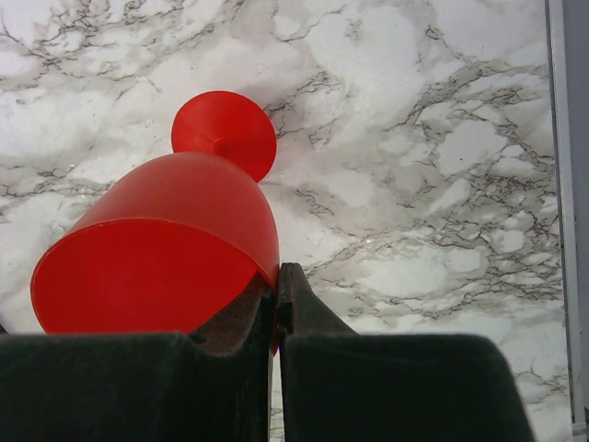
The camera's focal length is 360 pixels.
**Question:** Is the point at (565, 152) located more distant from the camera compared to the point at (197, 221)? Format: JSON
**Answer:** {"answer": true}

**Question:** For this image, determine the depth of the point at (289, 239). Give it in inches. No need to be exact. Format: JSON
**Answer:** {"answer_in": 13}

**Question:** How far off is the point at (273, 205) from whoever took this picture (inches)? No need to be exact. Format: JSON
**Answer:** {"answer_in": 13}

